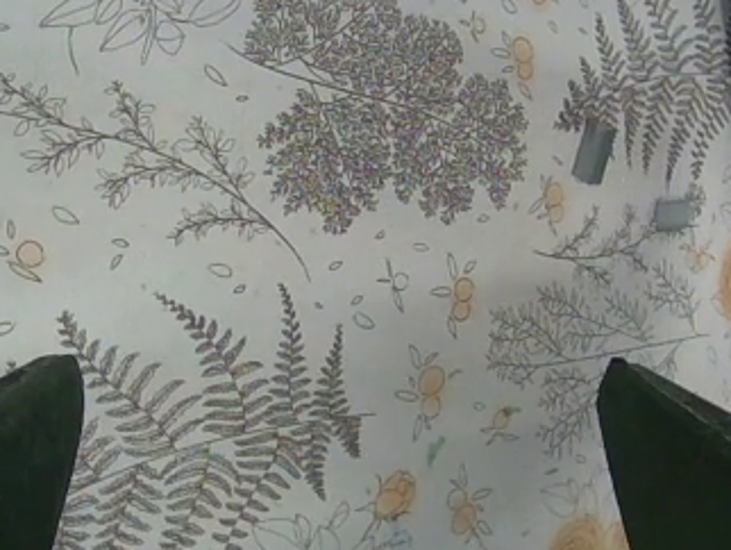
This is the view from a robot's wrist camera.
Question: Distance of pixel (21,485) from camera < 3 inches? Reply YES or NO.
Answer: NO

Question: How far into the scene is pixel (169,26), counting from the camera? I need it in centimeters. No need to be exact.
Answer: 26 centimeters

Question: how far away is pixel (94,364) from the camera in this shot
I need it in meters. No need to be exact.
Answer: 0.25 meters

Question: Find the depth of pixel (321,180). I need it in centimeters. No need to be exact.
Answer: 30 centimeters

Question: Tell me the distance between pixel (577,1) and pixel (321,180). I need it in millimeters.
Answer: 146 millimeters

